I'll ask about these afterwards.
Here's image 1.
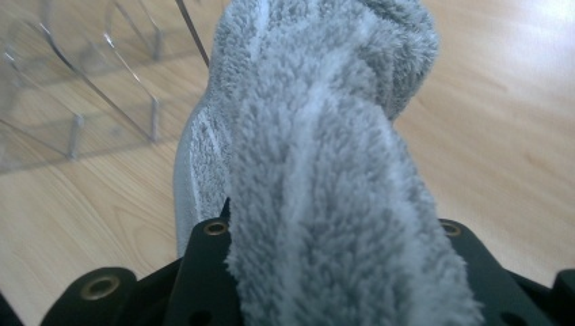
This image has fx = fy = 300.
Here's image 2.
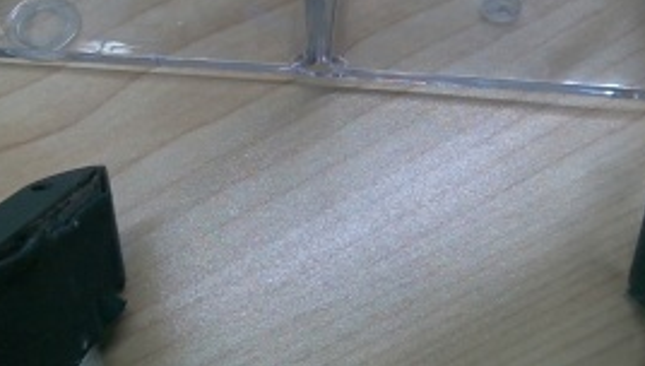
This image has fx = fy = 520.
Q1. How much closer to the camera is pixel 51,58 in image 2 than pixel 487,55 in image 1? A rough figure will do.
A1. 15 cm

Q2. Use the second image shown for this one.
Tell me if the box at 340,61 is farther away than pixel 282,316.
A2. yep

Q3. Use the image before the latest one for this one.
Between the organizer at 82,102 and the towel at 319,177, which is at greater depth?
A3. the organizer

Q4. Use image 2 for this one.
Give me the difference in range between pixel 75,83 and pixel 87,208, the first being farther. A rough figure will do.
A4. 4 cm

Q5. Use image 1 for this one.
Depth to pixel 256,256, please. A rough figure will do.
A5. 6 cm

